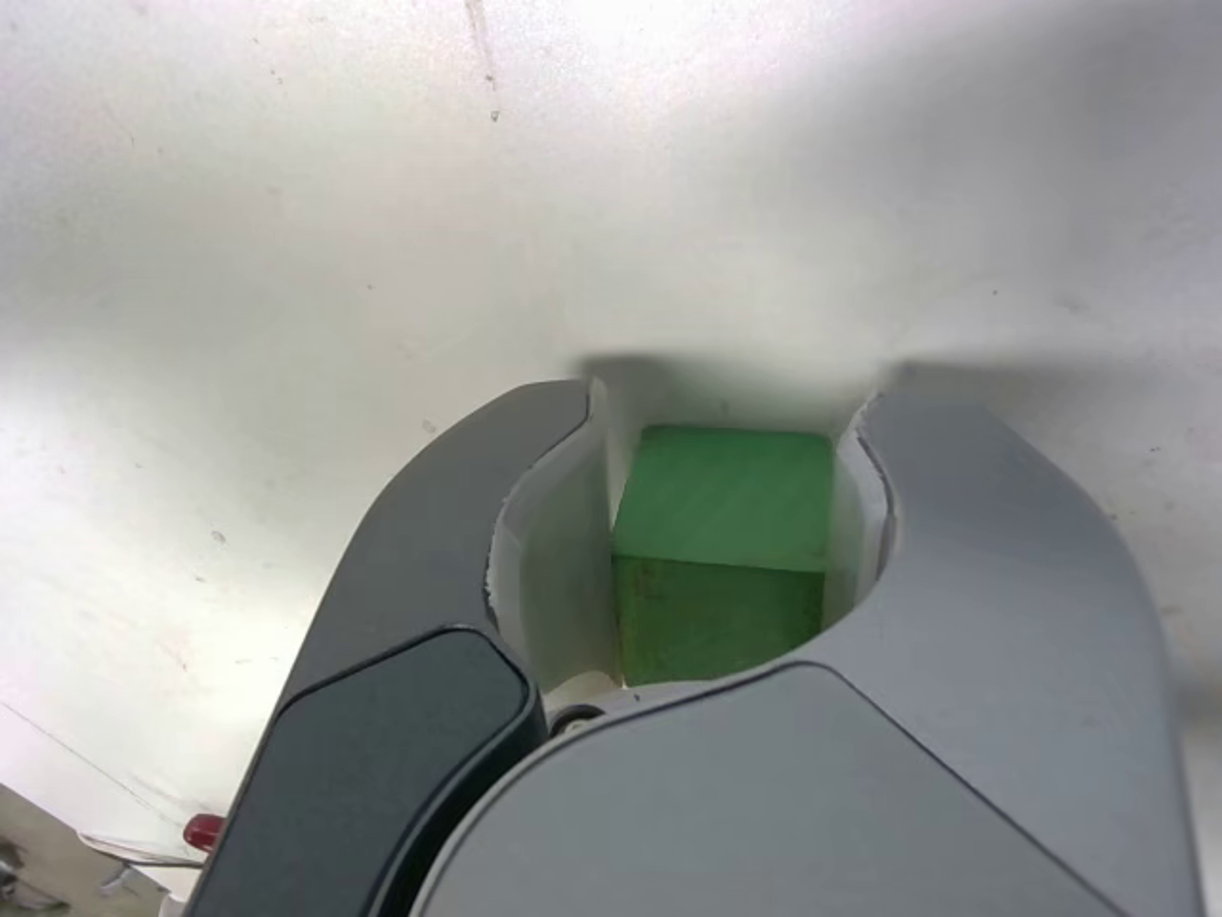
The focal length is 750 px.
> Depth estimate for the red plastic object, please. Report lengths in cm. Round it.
39cm from the camera.
